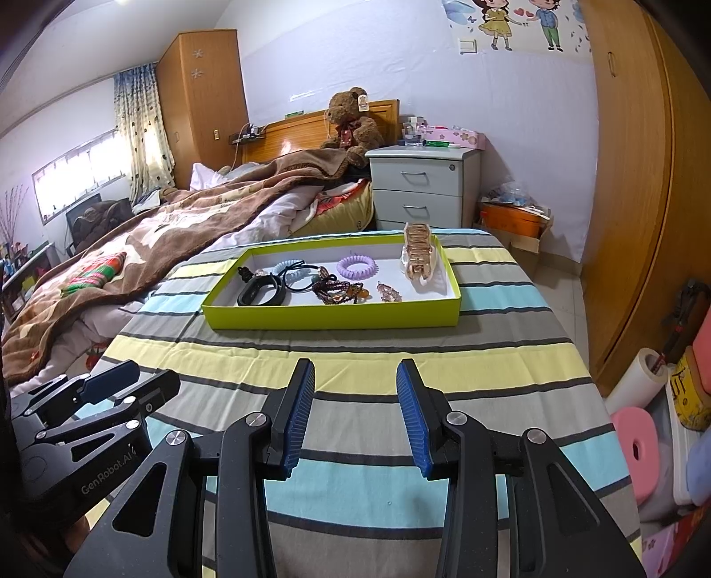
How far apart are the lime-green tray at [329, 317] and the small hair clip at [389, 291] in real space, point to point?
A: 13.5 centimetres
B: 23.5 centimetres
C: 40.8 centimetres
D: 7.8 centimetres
D
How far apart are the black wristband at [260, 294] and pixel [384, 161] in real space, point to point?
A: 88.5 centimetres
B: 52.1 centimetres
A
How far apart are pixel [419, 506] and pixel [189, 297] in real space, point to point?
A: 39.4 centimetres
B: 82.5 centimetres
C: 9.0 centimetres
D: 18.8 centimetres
A
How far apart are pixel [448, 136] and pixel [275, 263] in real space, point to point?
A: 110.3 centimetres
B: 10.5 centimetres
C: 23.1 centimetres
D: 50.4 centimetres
A
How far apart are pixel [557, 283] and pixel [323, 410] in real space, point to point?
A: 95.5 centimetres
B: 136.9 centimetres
B
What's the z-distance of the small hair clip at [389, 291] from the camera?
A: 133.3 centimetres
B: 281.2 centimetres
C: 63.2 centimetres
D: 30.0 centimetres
D
